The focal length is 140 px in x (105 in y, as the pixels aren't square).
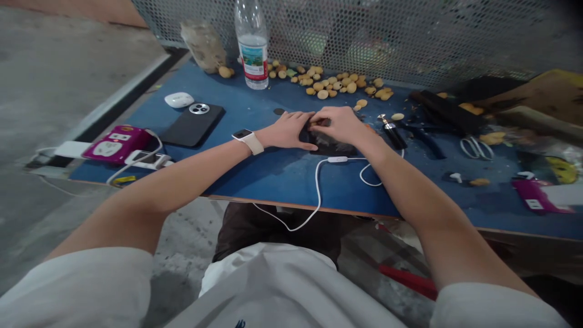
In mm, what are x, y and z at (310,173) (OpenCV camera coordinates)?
(46, 23, 305)

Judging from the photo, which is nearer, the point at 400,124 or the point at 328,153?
the point at 328,153

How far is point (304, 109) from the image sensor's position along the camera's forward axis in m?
0.399

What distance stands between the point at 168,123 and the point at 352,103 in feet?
1.654

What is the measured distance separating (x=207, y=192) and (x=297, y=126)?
0.253m

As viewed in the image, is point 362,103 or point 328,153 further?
point 362,103

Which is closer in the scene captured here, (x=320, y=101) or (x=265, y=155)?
(x=265, y=155)

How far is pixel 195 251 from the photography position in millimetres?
920

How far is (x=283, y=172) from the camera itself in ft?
0.990

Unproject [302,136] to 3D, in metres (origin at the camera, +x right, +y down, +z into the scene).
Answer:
(0.033, -0.096, 0.354)

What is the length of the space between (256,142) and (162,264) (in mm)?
1292

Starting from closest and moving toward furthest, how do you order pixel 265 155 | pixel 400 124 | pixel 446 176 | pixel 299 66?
pixel 265 155
pixel 446 176
pixel 400 124
pixel 299 66

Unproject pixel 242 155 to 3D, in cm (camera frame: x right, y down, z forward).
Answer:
(-8.6, -2.6, 26.2)

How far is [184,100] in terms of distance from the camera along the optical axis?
1.138 ft

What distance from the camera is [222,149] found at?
0.813 ft

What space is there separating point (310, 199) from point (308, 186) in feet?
0.112

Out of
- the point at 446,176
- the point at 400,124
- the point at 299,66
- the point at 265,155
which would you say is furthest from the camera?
the point at 299,66

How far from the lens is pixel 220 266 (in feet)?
1.299

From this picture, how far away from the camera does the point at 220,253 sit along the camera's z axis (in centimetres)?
43.6

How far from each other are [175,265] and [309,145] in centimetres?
127.5

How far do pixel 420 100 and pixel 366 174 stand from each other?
0.394 metres

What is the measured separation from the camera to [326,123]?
13.96 inches

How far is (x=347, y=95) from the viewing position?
0.447m
